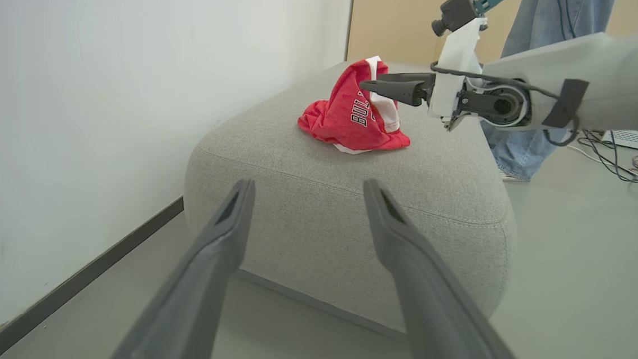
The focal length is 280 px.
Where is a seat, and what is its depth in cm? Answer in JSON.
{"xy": [349, 195], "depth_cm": 39.4}
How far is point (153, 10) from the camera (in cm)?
59.5
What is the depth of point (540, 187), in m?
1.032
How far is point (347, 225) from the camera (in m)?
0.392
